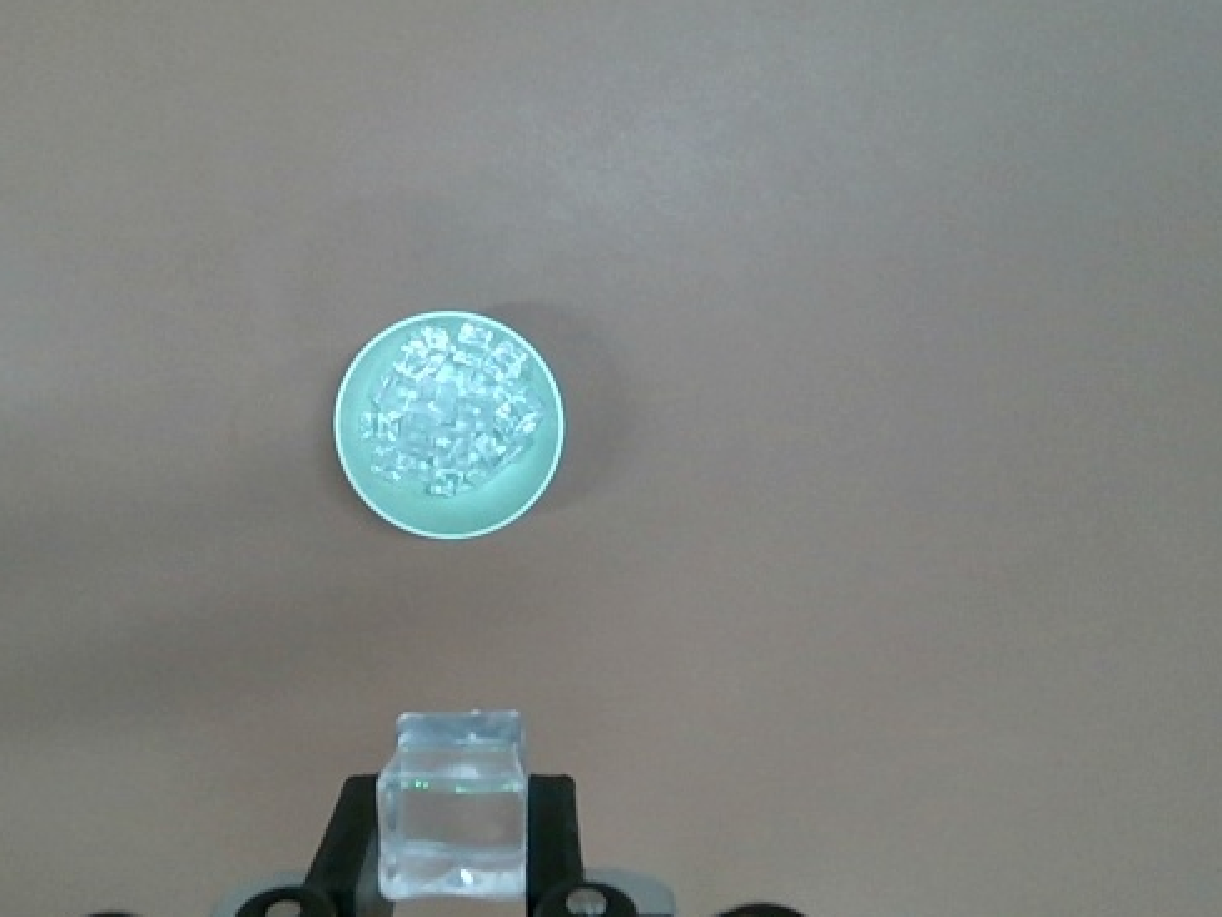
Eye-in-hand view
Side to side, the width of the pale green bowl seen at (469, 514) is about 135 mm.
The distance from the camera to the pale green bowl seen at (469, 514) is 595 mm.
